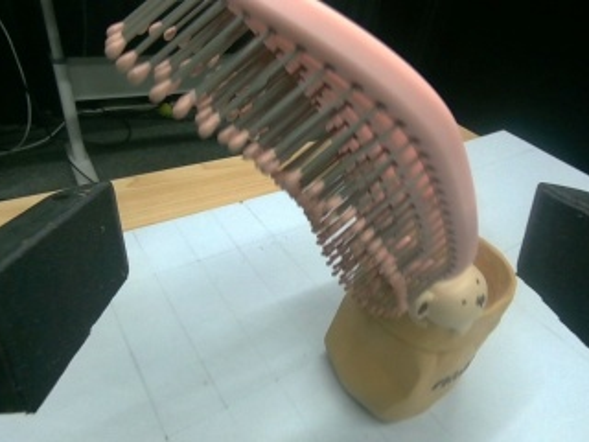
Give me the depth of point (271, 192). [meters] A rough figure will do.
I'd say 0.36 m.

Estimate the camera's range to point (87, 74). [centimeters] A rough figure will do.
140 cm.

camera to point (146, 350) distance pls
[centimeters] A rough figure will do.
Point (146, 350) sits about 22 cm away.

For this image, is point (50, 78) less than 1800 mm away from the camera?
Yes.

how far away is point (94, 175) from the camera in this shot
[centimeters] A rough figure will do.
Depth: 146 cm.

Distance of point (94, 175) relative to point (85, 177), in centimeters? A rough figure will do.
Roughly 5 cm.

